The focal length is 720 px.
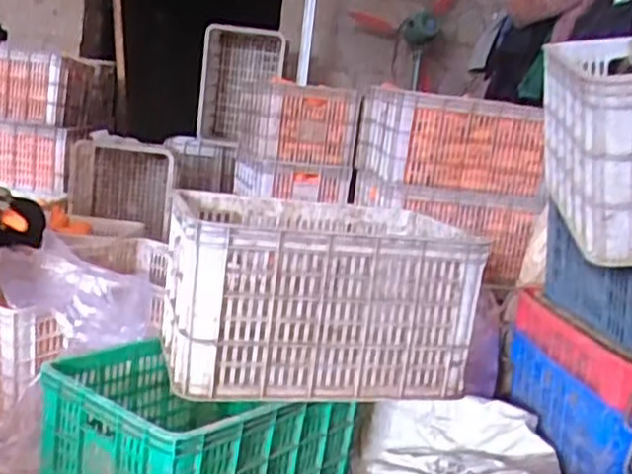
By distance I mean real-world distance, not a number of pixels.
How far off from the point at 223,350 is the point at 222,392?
0.217 ft

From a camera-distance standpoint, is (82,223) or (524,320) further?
(82,223)

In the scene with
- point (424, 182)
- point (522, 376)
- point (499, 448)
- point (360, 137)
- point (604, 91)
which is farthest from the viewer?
point (360, 137)

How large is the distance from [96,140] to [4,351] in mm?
1405

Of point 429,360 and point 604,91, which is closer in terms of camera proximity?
point 604,91

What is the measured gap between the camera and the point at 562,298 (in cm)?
156.6

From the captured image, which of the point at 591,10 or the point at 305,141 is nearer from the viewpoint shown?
the point at 591,10

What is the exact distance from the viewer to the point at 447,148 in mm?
2047

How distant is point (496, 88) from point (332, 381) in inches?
62.29

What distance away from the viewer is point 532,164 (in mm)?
2083

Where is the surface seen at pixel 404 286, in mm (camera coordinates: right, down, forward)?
(144, 81, 1180)

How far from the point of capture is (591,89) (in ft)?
3.372

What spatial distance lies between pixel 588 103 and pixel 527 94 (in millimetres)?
1422

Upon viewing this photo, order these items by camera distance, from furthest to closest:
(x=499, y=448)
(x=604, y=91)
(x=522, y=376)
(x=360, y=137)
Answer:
(x=360, y=137)
(x=522, y=376)
(x=499, y=448)
(x=604, y=91)

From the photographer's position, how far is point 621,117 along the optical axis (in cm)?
101.5

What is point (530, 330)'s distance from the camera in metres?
1.573

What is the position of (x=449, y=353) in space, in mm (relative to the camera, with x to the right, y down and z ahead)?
(223, 194, 1211)

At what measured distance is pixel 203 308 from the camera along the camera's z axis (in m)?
1.100

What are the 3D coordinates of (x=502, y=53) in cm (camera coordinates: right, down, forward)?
(63.7, -62.7, 248.8)

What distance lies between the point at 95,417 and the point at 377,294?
1.564ft

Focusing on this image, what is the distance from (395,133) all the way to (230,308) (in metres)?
1.072

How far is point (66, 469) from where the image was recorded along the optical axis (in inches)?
45.02

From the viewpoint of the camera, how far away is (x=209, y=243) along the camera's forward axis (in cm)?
107.0
